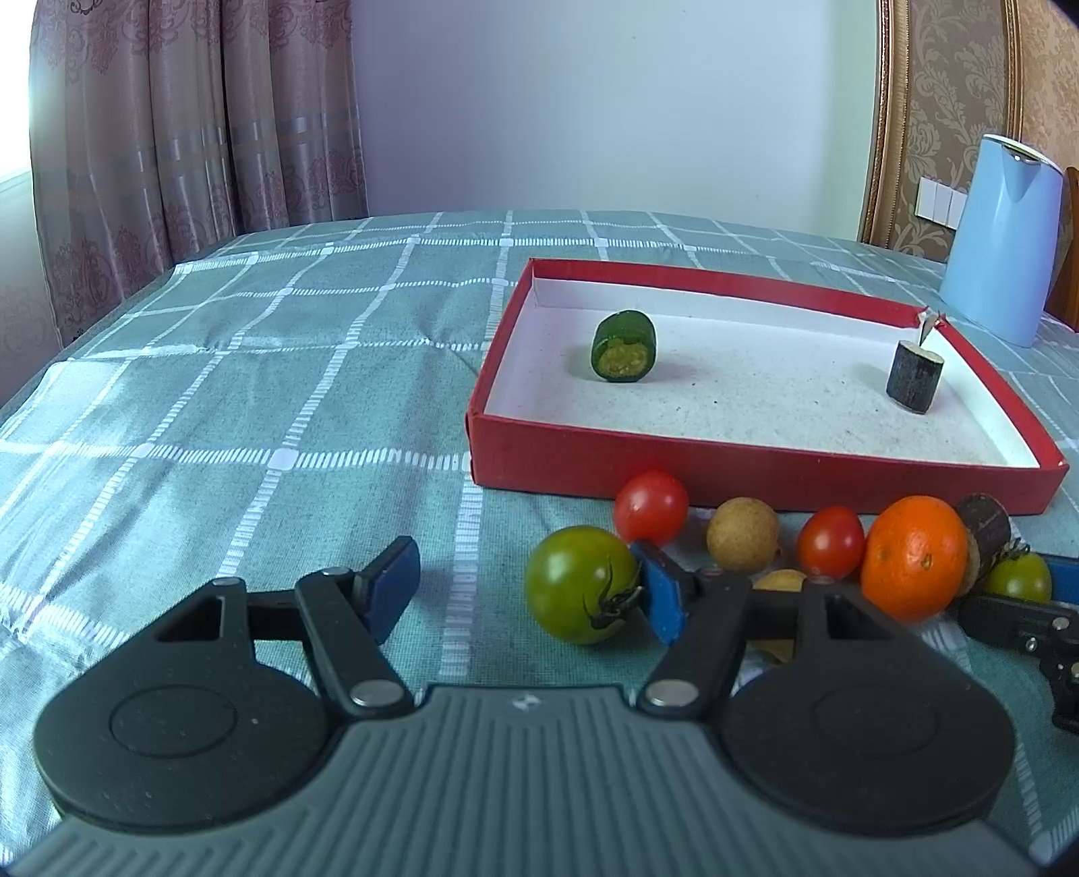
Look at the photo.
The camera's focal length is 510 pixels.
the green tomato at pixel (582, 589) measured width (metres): 0.03
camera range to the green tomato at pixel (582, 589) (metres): 0.13
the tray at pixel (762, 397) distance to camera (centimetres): 25
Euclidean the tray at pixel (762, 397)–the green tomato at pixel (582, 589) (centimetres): 17
